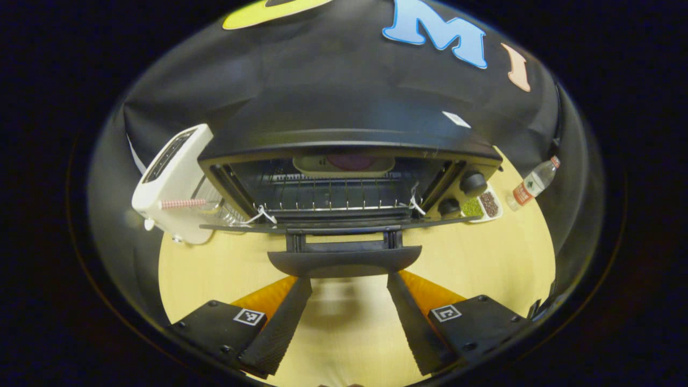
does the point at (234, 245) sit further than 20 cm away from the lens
Yep
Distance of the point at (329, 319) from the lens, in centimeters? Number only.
19.0
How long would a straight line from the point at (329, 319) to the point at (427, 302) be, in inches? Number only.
7.3
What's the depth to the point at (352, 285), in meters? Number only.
0.226
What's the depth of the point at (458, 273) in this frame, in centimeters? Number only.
22.8
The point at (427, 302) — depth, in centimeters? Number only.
7.8
